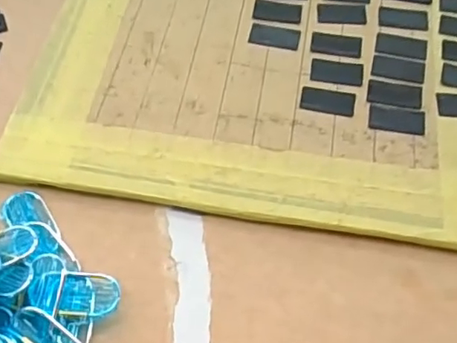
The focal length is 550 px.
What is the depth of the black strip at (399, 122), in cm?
43.3
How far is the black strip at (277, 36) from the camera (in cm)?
47.7
